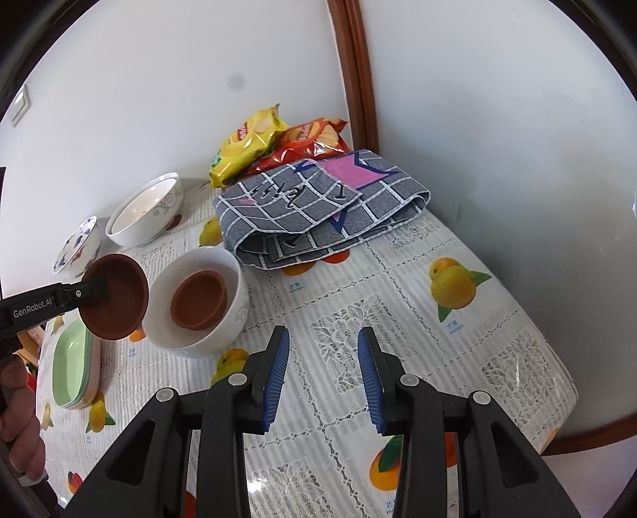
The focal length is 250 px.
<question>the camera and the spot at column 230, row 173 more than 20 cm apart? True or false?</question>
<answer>True.</answer>
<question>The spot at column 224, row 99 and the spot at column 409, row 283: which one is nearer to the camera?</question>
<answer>The spot at column 409, row 283.</answer>
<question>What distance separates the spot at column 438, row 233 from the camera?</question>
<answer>28.4 cm.</answer>
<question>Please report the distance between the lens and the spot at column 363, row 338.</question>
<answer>10.9 cm.</answer>
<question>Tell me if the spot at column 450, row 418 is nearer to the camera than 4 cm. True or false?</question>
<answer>False.</answer>
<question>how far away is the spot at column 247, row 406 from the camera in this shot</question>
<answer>6.7 cm.</answer>
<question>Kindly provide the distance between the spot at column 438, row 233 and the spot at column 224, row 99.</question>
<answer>50.8 cm.</answer>
